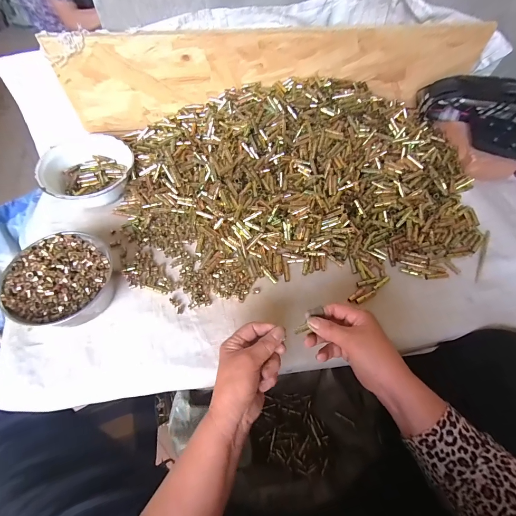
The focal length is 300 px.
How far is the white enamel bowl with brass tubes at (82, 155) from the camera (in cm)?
60.7
